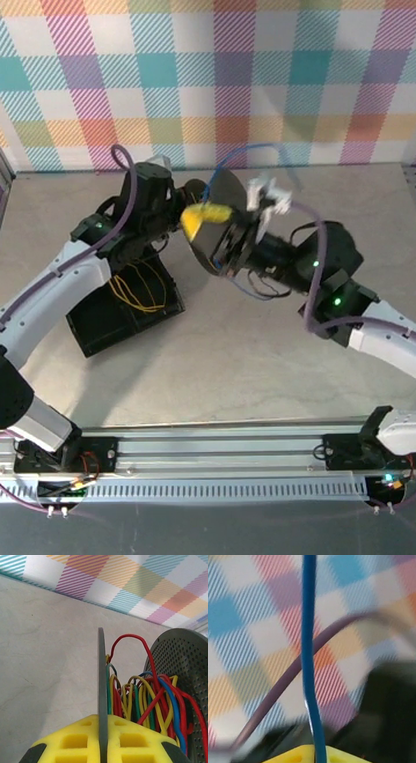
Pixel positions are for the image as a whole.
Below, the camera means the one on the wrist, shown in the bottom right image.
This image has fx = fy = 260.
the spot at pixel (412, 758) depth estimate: 14 cm
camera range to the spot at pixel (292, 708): 66 cm
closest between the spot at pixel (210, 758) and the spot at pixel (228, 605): The spot at pixel (210, 758)
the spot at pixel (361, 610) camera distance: 70 cm
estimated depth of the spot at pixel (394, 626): 72 cm
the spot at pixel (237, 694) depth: 65 cm
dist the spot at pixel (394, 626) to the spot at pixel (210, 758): 61 cm
